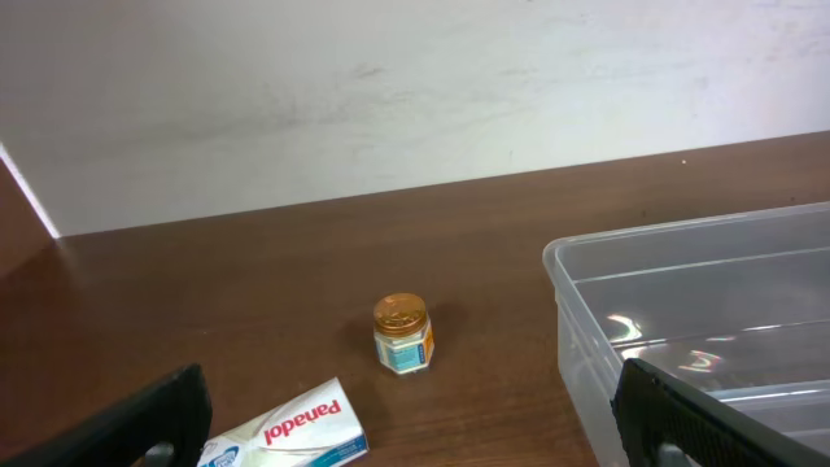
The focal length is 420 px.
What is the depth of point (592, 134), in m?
0.616
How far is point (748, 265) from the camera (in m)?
0.286
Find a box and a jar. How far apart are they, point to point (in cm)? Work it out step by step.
Box: pixel (695, 296), depth ≈ 29.7 cm
Jar: pixel (405, 344), depth ≈ 30.8 cm
Offset across the image ≈ 21.0 cm
Depth offset = 30.8 - 29.7 = 1.1 cm
Straight-line distance = √(offset across the image² + depth offset²) = √(21.0² + 1.1²) = 21.0 cm
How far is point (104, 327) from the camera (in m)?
0.434
